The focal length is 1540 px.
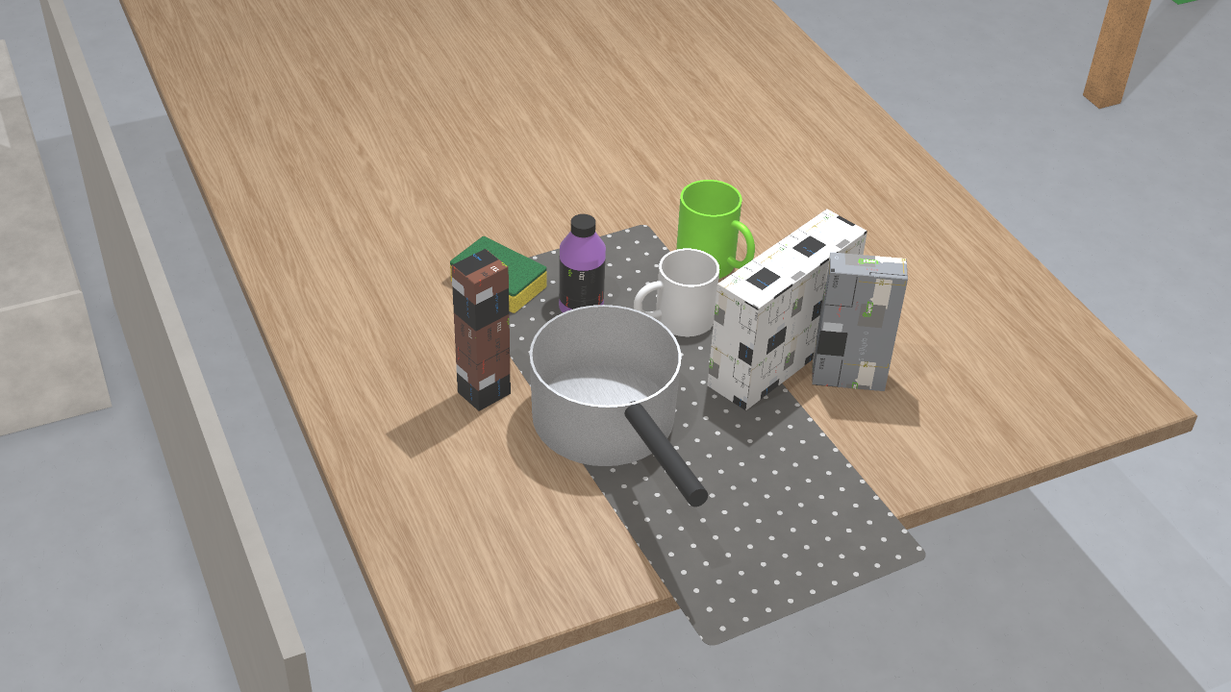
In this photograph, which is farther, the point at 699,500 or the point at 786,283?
the point at 786,283

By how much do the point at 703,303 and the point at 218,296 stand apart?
134.2 centimetres

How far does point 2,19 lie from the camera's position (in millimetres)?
3609

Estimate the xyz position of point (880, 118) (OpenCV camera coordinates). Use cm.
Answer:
(39.0, -33.5, 226.7)

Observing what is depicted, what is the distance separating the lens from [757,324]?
5.611 ft

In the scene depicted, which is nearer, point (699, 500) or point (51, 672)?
point (699, 500)

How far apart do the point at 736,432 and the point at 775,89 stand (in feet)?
2.409

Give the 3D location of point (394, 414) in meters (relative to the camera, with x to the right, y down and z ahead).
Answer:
(-0.255, 0.079, 1.777)

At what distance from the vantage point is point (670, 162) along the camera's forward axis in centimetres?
216.6

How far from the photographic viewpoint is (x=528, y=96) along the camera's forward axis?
228.0 cm

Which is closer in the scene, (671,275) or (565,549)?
(565,549)

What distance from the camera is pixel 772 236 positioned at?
2.048 metres

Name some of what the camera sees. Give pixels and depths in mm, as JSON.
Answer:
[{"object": "bottle", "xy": [581, 265], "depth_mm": 1853}]

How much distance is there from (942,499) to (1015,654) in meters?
0.743

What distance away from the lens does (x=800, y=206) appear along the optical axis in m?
2.101

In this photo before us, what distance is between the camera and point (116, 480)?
100.23 inches

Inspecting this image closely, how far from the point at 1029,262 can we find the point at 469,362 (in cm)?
77.3

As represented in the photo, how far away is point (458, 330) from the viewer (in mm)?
1734
